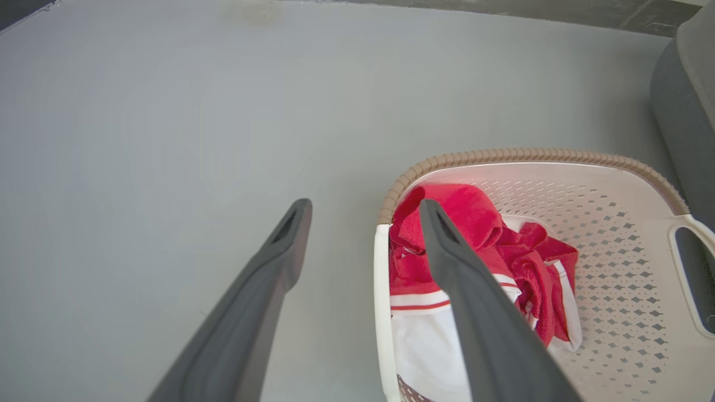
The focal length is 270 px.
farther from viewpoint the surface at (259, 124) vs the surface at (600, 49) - the surface at (600, 49)
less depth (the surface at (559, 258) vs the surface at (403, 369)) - the surface at (403, 369)
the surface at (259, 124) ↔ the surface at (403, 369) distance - 34.2 centimetres
